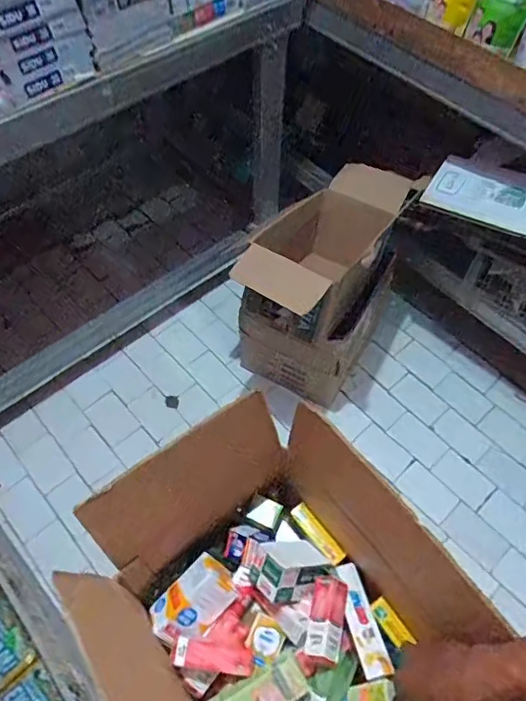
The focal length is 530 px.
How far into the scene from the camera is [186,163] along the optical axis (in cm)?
163.2

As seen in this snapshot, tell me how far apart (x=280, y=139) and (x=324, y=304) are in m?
0.658

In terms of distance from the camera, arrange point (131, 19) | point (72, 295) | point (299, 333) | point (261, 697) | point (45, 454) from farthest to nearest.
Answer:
point (72, 295)
point (45, 454)
point (299, 333)
point (131, 19)
point (261, 697)

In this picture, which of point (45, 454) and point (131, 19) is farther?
point (45, 454)

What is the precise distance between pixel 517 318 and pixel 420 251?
0.980 ft

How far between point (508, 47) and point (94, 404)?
124.7 cm

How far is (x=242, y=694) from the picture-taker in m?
0.614

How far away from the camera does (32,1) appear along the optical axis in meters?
0.838

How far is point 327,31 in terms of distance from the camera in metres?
1.177

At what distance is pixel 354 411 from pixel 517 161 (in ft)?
2.376

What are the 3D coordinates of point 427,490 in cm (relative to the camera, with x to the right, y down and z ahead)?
(41.6, 35.5, 133.8)

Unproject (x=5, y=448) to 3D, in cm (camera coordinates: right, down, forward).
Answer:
(-68.4, 26.1, 140.5)

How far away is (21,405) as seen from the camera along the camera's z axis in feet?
4.822

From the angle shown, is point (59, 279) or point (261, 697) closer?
point (261, 697)

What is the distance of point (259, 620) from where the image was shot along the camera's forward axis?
69.3 centimetres

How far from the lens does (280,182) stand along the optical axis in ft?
5.361

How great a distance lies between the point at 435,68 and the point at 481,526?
3.405ft

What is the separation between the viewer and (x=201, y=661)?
627mm

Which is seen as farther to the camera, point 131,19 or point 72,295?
point 72,295

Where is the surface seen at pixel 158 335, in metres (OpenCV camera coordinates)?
(-0.320, -0.046, 1.625)

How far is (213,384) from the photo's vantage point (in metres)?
1.521

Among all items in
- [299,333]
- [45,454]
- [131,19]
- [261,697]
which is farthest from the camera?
[45,454]

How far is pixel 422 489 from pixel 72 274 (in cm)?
123.0
